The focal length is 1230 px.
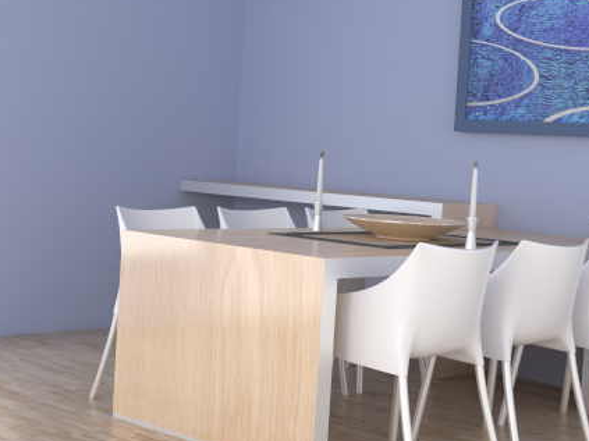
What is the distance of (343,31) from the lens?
6.97m

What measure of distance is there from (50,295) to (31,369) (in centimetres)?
109

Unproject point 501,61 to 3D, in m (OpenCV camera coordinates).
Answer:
(1.01, -0.78, 6.22)

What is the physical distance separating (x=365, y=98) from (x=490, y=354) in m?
2.66

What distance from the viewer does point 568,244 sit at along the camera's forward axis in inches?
216

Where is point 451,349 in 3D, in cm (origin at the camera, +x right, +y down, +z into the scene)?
(51, 43, 420)

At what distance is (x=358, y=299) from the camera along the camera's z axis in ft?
13.5

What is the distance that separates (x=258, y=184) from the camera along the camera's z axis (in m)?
7.22

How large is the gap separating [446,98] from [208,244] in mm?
2525

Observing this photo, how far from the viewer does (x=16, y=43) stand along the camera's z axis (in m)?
6.24

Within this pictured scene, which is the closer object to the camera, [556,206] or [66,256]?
[556,206]

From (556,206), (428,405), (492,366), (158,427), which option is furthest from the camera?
(556,206)

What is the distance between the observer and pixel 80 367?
5.62 m

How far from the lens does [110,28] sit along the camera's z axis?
22.0 ft

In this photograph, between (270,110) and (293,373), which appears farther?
(270,110)

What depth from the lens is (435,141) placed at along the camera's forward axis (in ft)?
21.5

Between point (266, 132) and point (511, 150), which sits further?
point (266, 132)

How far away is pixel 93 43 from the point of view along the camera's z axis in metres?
6.62

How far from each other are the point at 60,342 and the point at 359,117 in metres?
2.06

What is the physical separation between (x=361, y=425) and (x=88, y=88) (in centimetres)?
266

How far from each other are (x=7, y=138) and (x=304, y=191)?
1.58m

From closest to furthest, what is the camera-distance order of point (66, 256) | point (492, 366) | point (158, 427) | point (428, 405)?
point (158, 427) → point (492, 366) → point (428, 405) → point (66, 256)

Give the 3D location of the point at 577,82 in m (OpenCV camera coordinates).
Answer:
(1.31, -0.65, 5.95)
